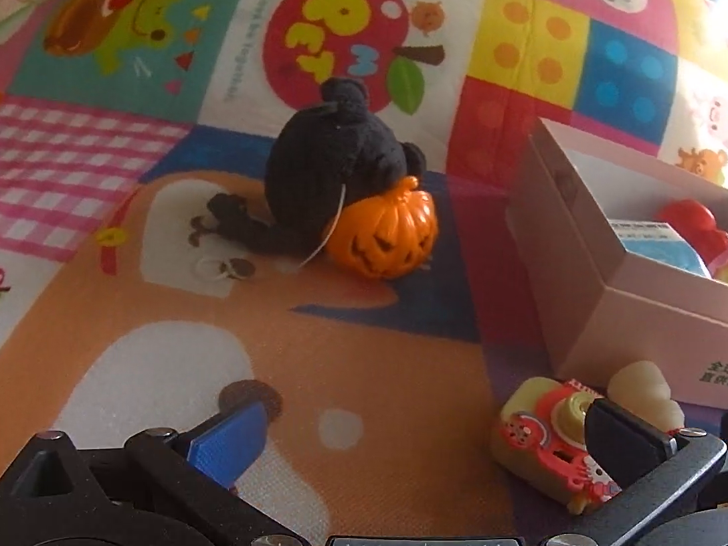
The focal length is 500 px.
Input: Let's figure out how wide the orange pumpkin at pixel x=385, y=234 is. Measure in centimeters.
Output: 5.5 cm
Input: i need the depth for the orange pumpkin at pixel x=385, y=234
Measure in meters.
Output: 0.222 m
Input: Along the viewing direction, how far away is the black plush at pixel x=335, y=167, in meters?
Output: 0.216 m
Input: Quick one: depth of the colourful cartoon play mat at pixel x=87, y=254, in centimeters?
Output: 19.7 cm
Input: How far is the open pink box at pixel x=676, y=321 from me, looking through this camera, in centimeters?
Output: 19.3 cm
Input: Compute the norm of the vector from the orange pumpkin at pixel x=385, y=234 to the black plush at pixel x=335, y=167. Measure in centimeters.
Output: 3.7 cm
